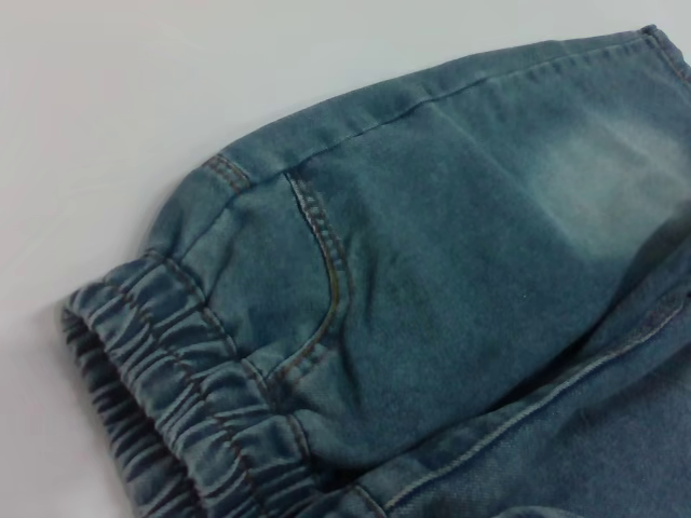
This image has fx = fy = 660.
Operator: If you measured straight from the ruffled waist near x=163, y=377 to the spot at pixel x=512, y=186 with a ruler, what would you get? Use millimetres. Leave out the unit.
Robot: 238
Operator: Determine the distance from the spot at pixel x=433, y=144 to the spot at pixel x=525, y=496. Use millimetres. Leave out the unit.
Robot: 202
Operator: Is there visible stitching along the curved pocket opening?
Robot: Yes, stitching is visible along the curved pocket opening.
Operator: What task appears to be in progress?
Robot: The task is not certain, but it may involve handling or folding the garment lying on the white surface.
Operator: Could you estimate how far the spot at pixel x=161, y=144 is from the camera? Use millimetres. Leave out the unit.
Robot: 327
Operator: the ruffled waist near x=163, y=377 further from lens than the spot at pixel x=358, y=272
True or false?
Robot: false
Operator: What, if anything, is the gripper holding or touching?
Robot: No gripper is visible in the photo, and nothing is seen being held.
